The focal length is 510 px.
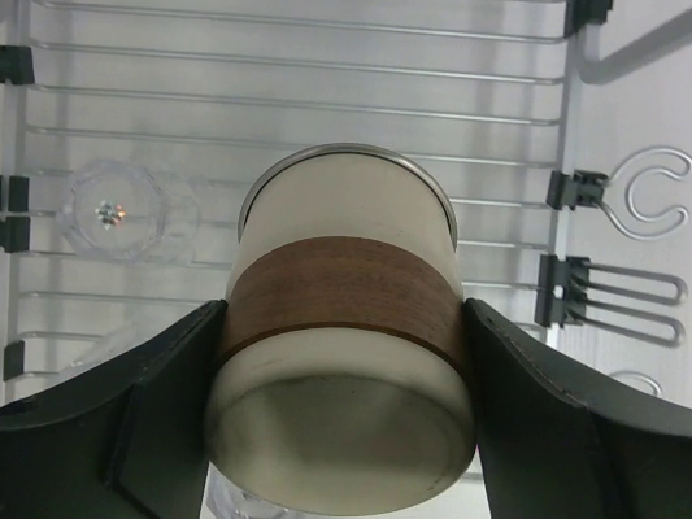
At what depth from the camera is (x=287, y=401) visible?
4.03 inches

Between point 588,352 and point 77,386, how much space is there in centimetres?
33.5

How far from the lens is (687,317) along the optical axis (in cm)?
34.2

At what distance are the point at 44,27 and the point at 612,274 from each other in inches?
15.95

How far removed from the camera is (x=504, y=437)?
0.109 meters

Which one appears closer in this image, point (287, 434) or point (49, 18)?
point (287, 434)

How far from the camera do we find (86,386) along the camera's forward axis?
0.284ft

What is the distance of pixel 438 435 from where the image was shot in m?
0.107

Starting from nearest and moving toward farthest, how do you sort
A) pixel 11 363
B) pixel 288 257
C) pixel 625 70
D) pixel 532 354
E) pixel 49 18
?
pixel 532 354 → pixel 288 257 → pixel 625 70 → pixel 11 363 → pixel 49 18

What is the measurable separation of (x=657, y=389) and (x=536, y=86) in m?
0.212

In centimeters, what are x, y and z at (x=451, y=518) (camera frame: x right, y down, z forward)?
(7.3, 17.9, 35.3)

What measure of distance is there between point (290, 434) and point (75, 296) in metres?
0.280

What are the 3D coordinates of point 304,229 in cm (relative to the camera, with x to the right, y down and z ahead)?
(-1.0, -0.8, 12.8)

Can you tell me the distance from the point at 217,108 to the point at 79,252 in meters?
0.145

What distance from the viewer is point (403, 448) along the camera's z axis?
0.109 metres

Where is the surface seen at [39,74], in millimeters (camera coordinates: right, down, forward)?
(-199, -120, 321)

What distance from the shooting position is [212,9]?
0.321m

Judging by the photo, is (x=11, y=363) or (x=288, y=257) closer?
(x=288, y=257)

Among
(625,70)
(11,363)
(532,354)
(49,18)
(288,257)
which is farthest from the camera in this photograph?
(49,18)

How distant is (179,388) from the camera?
107 millimetres

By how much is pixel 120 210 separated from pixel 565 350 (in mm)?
289

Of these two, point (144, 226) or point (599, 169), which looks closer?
point (144, 226)

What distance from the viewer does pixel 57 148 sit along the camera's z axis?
0.326 m
